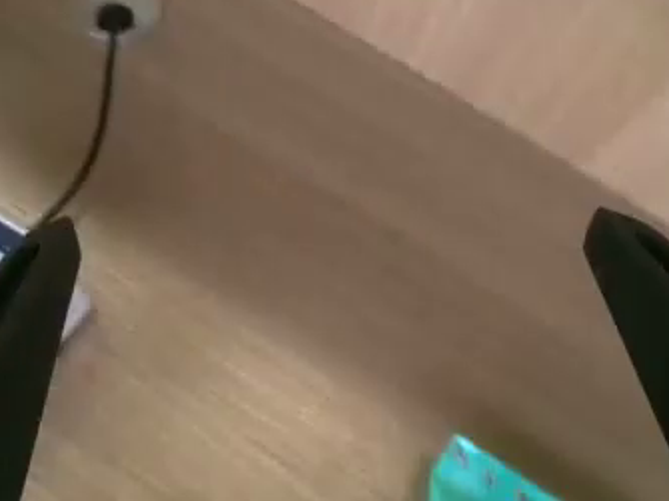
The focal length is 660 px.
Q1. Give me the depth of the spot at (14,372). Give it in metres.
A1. Approx. 0.086 m

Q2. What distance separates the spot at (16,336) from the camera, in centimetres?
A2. Approx. 8.7 cm

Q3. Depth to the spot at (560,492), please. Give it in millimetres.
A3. Approx. 367 mm

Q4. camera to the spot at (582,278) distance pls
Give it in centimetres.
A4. Approx. 42.7 cm

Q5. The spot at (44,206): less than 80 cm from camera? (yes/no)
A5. Yes

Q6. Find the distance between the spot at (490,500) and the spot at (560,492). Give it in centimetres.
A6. Approx. 5.0 cm

